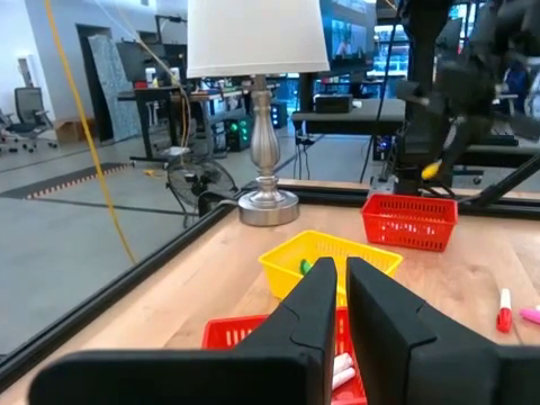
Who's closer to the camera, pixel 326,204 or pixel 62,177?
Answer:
Pixel 326,204 is nearer.
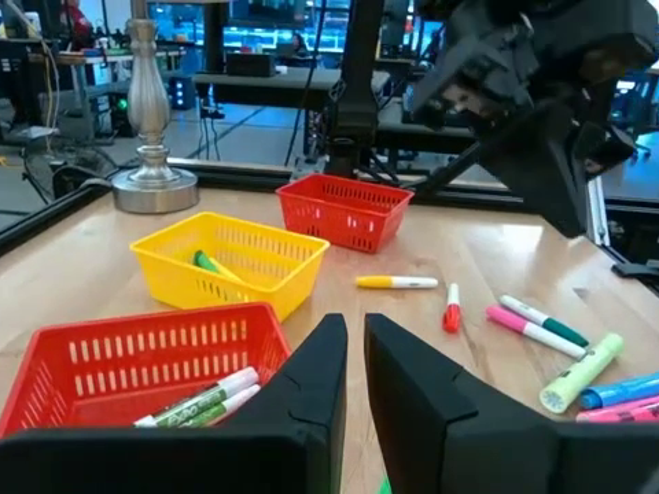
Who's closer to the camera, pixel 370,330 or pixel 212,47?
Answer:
Pixel 370,330 is nearer.
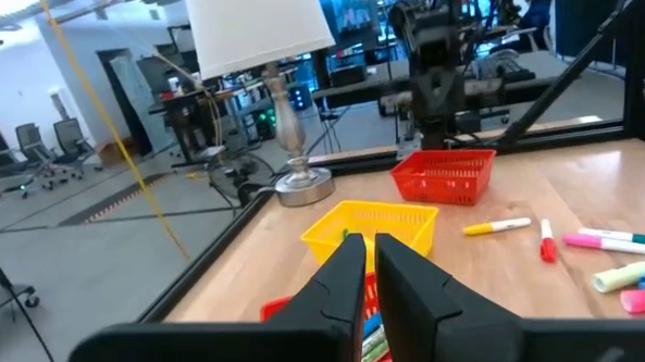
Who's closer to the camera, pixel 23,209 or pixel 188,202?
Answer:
Pixel 188,202 is nearer.
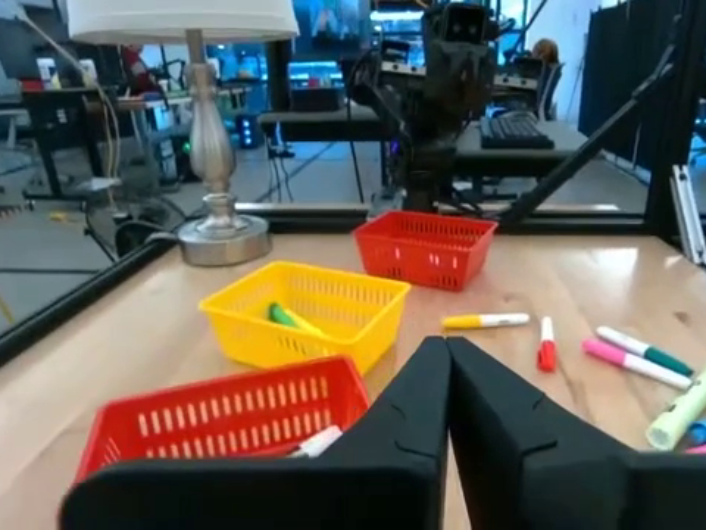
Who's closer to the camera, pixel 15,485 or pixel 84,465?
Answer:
Pixel 84,465 is nearer.
